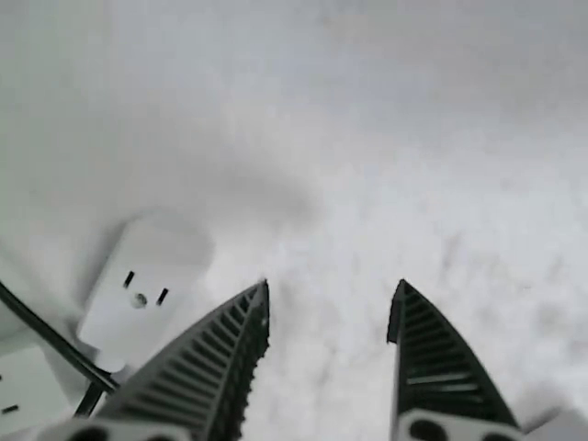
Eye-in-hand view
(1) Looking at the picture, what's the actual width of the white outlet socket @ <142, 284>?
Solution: Best guess: 2.7 cm.
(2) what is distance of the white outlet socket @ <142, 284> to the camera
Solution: The depth is 13.5 cm.
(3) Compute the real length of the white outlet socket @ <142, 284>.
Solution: around 5.7 cm
